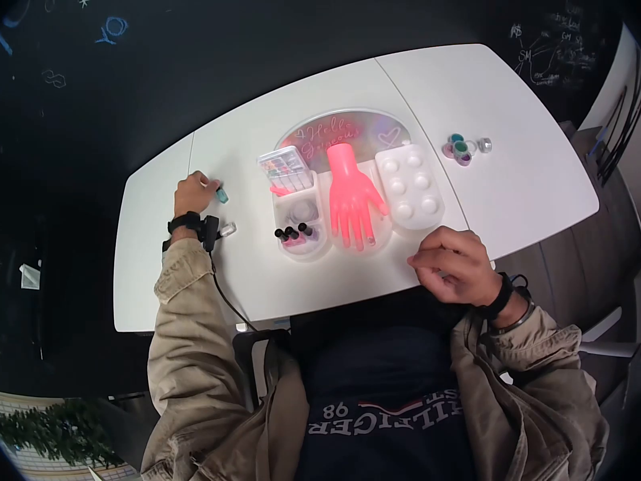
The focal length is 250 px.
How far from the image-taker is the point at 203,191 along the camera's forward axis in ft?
1.515

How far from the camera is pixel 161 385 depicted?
24.7 centimetres

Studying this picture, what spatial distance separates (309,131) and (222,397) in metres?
0.385

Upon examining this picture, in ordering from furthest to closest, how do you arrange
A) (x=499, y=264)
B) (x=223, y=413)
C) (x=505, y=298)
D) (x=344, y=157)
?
(x=499, y=264), (x=344, y=157), (x=505, y=298), (x=223, y=413)

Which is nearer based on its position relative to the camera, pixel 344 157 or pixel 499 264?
pixel 344 157

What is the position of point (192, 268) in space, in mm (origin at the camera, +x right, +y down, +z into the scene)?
(-206, 46, 358)

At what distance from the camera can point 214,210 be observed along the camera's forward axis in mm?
520

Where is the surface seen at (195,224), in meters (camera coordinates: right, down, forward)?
(-0.229, -0.028, 0.410)

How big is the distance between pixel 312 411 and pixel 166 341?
22.5 centimetres

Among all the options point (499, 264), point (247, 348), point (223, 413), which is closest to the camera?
point (223, 413)

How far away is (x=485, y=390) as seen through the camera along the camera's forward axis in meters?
0.175

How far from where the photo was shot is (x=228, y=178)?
0.551 metres

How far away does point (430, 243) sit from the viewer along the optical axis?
0.870ft

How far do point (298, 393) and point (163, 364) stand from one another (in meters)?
0.195

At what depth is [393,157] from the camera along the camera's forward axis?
40.3cm

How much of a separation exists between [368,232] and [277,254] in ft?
0.606

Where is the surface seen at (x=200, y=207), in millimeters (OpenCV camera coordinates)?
(-235, -65, 439)

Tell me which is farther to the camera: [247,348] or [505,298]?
[247,348]

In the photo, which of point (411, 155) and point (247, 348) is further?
point (247, 348)

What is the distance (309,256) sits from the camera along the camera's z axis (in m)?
0.434

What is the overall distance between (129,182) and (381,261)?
93.6 cm

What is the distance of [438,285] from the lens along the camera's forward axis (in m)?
0.274

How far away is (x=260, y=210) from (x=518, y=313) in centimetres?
49.7
